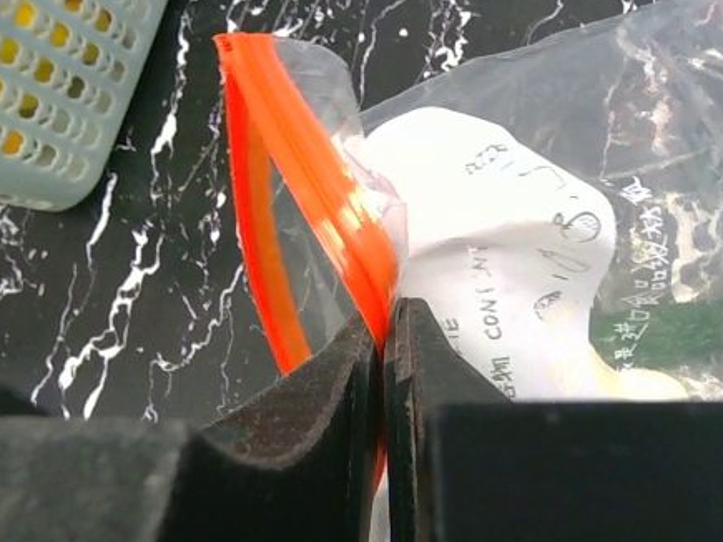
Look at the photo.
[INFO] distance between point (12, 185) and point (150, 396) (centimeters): 15
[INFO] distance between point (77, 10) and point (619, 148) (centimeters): 31
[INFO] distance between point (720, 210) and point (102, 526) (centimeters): 30
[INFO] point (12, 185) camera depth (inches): 16
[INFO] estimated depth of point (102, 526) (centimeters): 4
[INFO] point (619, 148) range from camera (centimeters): 30
